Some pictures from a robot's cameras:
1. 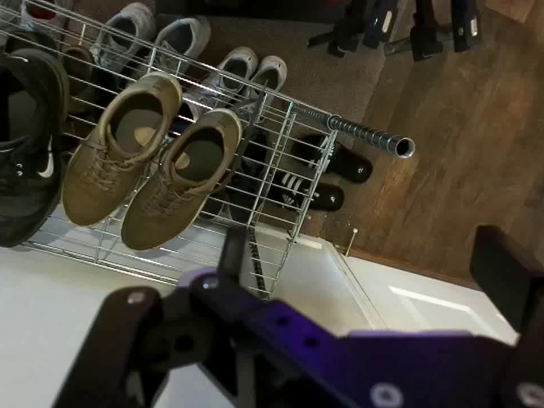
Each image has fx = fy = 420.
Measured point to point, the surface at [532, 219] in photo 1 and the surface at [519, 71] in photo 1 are 58 cm apart.
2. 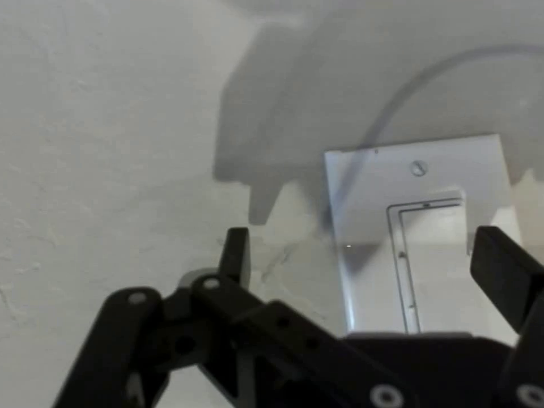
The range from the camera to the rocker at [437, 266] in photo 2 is 17 cm.
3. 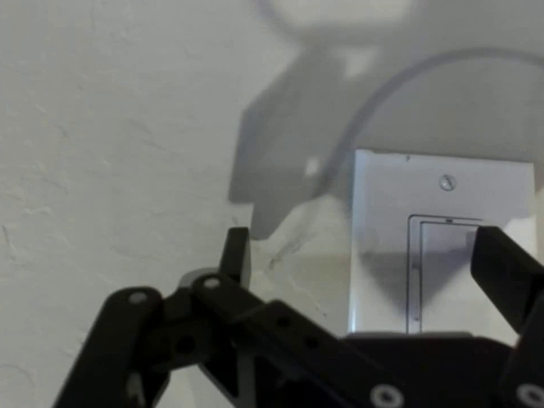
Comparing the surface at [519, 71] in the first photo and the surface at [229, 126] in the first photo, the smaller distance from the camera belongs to the surface at [229, 126] in the first photo.
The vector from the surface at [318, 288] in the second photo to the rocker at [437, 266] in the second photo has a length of 5 cm.
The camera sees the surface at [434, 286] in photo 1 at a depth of 145 cm.
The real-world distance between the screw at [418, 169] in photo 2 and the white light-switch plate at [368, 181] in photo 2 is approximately 2 cm.
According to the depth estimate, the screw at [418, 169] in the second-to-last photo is 18 cm from the camera.
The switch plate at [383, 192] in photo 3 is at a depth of 18 cm.
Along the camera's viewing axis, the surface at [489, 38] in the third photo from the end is 136 cm out.
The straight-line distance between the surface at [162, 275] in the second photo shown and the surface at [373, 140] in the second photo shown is 11 cm.
